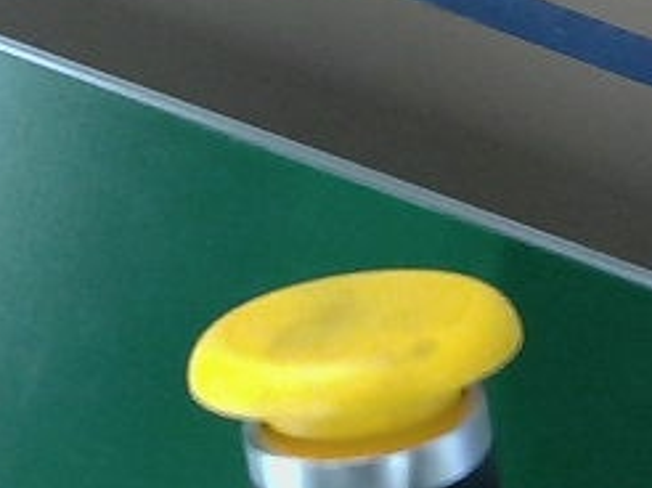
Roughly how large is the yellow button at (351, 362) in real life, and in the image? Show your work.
Physical size: about 4.1 cm
Opposite edges: (188, 375), (518, 349)
Size in pixels = sqrt((518 - 188)^2 + (375 - 349)^2) = 331 px
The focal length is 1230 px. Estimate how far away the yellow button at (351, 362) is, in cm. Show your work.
Depth = focal length * physical size / size in pixels = 1230 * 4.1 / 331 = 15.2 cm
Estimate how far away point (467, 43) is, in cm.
28.1
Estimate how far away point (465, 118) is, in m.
0.282
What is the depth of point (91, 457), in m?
0.218
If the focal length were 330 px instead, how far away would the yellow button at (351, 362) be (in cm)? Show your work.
Depth = focal length * physical size / size in pixels = 330 * 4.1 / 331 = 4.1 cm
